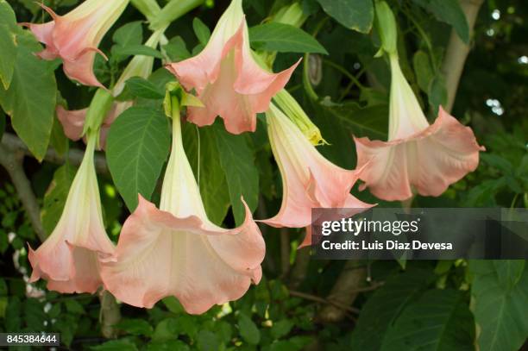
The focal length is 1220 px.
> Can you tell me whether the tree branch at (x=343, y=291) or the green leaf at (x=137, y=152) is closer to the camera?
the green leaf
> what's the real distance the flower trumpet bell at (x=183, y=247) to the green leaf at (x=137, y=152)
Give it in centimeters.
10.2 centimeters
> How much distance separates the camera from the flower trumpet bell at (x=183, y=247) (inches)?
45.4 inches
